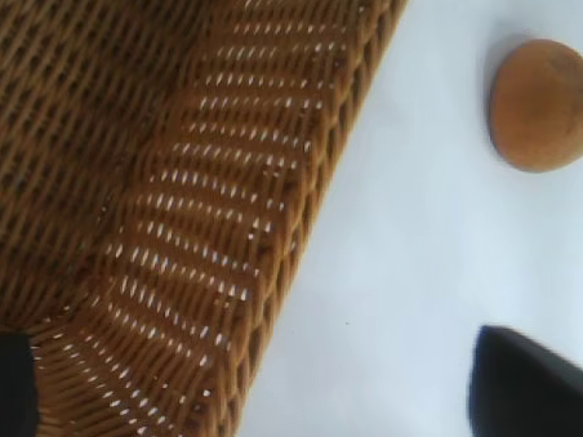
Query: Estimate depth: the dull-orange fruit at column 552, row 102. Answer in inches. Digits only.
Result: 15.4
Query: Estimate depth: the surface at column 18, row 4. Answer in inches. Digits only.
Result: 8.8
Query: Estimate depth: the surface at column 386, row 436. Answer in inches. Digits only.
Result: 15.9
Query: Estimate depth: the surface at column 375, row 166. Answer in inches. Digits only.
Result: 14.6
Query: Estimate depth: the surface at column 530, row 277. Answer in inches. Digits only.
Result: 18.8
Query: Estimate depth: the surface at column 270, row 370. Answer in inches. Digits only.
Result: 13.4
